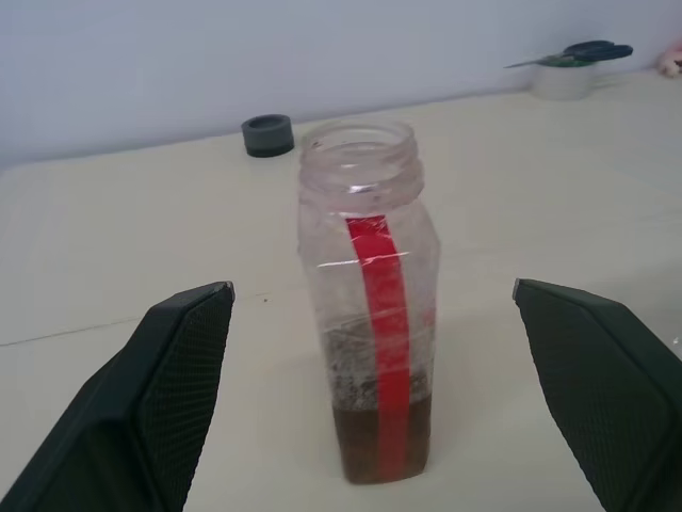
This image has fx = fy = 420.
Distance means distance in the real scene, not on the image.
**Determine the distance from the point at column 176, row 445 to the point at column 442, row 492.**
15.8 centimetres

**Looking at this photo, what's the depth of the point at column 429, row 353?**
16.1 centimetres

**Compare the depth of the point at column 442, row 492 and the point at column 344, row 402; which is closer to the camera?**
the point at column 344, row 402

